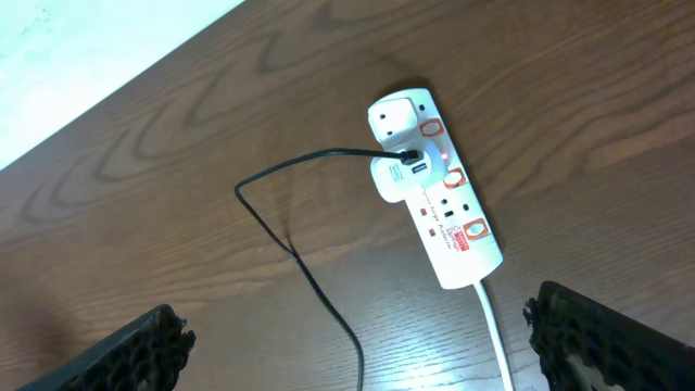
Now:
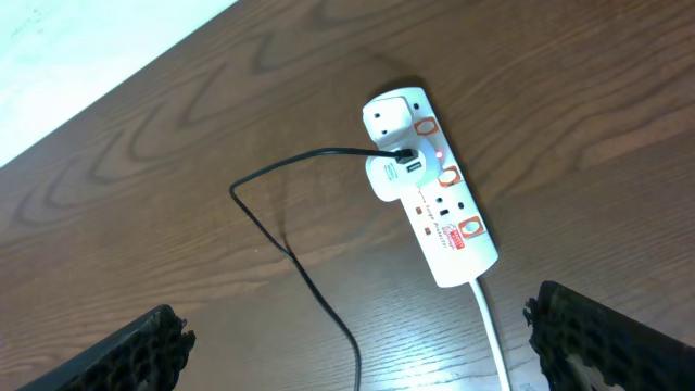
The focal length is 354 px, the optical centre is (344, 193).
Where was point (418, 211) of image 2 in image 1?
[423, 212]
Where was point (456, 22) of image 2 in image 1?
[463, 23]
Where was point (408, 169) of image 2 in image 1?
[414, 171]
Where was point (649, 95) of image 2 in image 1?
[657, 97]
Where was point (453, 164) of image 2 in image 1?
[458, 166]
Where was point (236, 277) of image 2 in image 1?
[240, 276]
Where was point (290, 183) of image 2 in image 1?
[295, 183]
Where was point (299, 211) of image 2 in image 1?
[303, 211]
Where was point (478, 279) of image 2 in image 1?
[482, 281]
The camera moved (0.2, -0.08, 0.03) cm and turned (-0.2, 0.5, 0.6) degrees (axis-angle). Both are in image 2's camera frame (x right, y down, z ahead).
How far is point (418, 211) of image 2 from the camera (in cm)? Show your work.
In image 1: (423, 212)
Lens distortion: small
Corrected for the turn = (423, 212) rotated by (0.2, -0.5, -0.6) degrees = (420, 210)
Parallax in x = 420 - 418 = 2 px, too small to triangulate
Depth by eye: about 35.6 cm
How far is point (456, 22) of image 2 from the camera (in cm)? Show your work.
In image 1: (463, 23)
Lens distortion: small
Corrected for the turn = (463, 23) rotated by (0.2, -0.5, -0.6) degrees = (458, 21)
Parallax in x = 458 - 456 = 2 px, too small to triangulate
Depth by eye: about 36.4 cm
